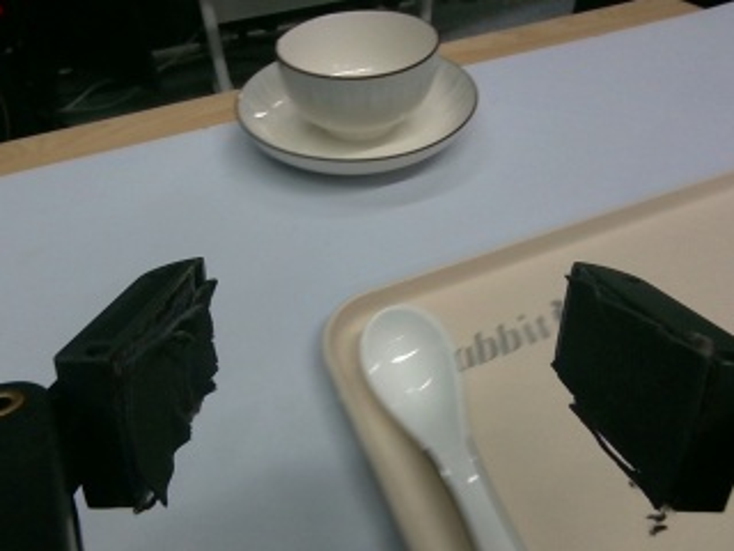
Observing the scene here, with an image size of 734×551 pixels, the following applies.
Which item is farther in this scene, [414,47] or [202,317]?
[414,47]

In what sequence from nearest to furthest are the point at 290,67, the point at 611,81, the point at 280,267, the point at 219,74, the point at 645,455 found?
1. the point at 645,455
2. the point at 280,267
3. the point at 290,67
4. the point at 611,81
5. the point at 219,74

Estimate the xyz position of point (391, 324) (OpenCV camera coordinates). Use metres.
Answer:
(0.012, 0.025, 0.257)

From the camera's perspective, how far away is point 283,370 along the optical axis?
0.246 metres

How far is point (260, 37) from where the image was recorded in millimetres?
2063

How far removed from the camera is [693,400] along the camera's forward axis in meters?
0.072

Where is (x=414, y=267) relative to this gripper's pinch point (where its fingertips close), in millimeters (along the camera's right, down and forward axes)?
(23, -11, 182)

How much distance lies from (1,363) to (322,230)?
0.193 metres

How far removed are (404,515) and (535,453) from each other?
0.064 metres

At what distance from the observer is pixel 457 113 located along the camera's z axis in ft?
1.221

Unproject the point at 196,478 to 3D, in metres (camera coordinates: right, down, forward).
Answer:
(-0.074, 0.088, 0.209)

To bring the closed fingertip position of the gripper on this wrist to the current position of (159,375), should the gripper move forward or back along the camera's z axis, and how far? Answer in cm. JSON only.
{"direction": "back", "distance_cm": 3.7}

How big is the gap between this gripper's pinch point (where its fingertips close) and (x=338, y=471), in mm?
127

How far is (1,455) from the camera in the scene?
2.10 inches

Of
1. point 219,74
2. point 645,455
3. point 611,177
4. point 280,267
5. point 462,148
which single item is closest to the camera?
point 645,455

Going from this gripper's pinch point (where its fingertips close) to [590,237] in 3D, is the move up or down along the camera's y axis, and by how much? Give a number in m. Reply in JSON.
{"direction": "up", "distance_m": 0.029}

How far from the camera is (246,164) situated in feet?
1.214

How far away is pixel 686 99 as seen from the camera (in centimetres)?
42.1

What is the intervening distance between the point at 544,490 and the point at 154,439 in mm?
179

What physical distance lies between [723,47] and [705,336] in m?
0.551

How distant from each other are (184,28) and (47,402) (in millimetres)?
1827

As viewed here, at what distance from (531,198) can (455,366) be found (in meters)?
0.149

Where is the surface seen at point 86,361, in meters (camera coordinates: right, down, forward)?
(-0.037, 0.011, 0.064)

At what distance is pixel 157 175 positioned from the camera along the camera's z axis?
1.186 feet

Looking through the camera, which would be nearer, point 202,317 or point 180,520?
point 202,317

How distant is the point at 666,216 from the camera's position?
31.7 centimetres

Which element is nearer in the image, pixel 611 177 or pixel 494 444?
pixel 494 444
